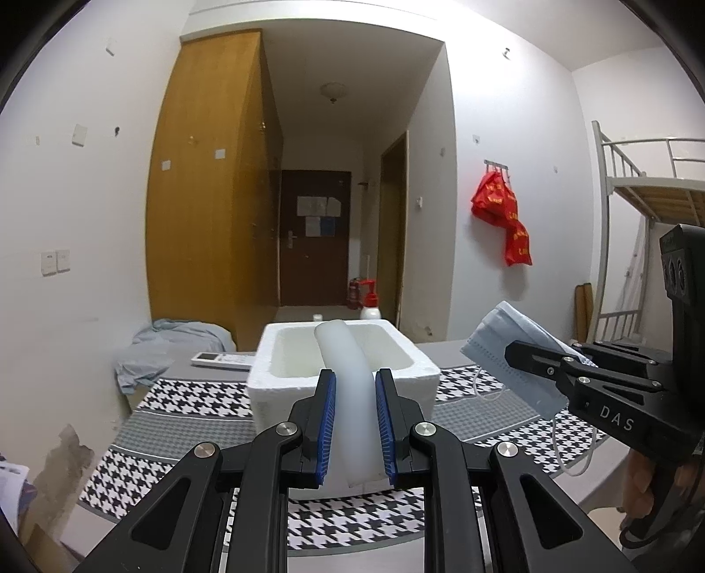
### How far off is the houndstooth cloth at (193, 396) from whoever took this picture?
43.1 centimetres.

### What's the camera's distance to the white foam box at (273, 378)?
22.3 centimetres.

### Which sits further from the lens, the remote control at (222, 361) or the white foam tube at (347, 388)?
The remote control.

### Find how much deeper point (410, 126) is than point (349, 391) in this image.
185.4 centimetres.

